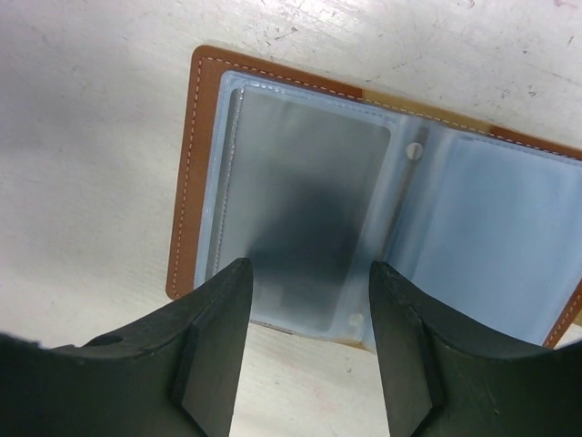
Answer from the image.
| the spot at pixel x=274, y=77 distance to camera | 134 mm |
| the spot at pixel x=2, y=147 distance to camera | 166 mm |
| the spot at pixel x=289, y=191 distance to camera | 144 mm |
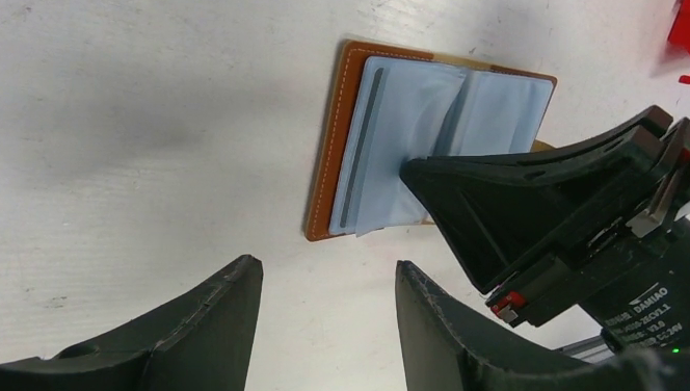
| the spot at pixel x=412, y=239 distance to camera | 301 mm |
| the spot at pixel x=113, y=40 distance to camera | 159 mm |
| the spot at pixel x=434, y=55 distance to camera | 240 mm |
